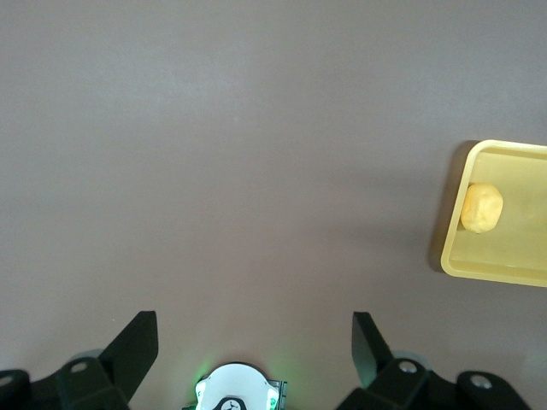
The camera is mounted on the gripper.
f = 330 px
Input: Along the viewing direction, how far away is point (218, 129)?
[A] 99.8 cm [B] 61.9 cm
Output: B
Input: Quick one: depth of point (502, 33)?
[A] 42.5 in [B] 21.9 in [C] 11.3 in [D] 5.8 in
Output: B
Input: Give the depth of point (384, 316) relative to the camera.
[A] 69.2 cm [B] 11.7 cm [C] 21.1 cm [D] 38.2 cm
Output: A
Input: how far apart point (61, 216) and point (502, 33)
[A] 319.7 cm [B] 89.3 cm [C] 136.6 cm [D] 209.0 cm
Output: B
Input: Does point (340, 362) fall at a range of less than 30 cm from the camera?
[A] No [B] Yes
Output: A
